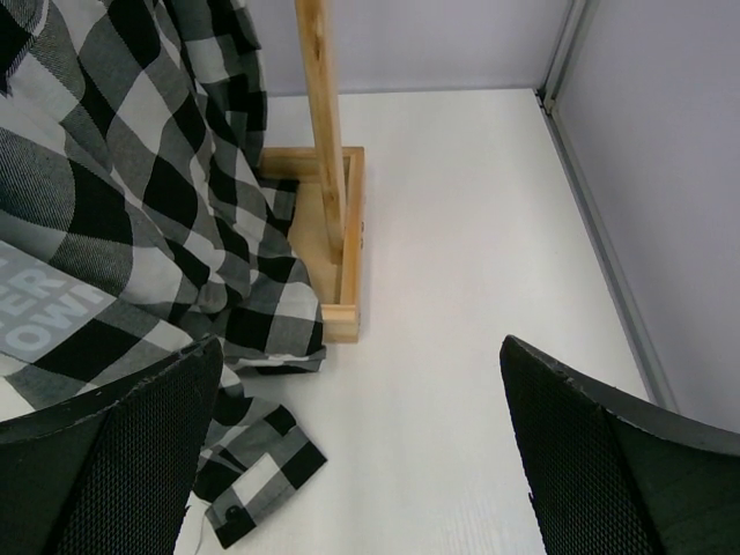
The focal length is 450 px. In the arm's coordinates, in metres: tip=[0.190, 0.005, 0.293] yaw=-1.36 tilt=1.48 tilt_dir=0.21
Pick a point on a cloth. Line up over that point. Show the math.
Cloth: at (134, 109)
Spot straight below the gripper: (371, 497)
Error right in the image ≈ -0.148 m
Error up in the image ≈ 0.188 m
Image right, in the arm's axes = (cos(yaw), sin(yaw)) = (cos(-1.36), sin(-1.36)) = (0.209, -0.978)
Image up, in the arm's axes = (-sin(yaw), cos(yaw)) = (0.978, 0.209)
Move = error right × image right + error up × image up = -0.148 × (0.209, -0.978) + 0.188 × (0.978, 0.209) = (0.153, 0.184) m
Target = tip + move = (0.190, 0.005) + (0.153, 0.184) = (0.343, 0.189) m
Distance to move = √(0.153² + 0.184²) = 0.239 m
Lined up to begin with (within 0.02 m)? 0.239 ≥ 0.02, so no
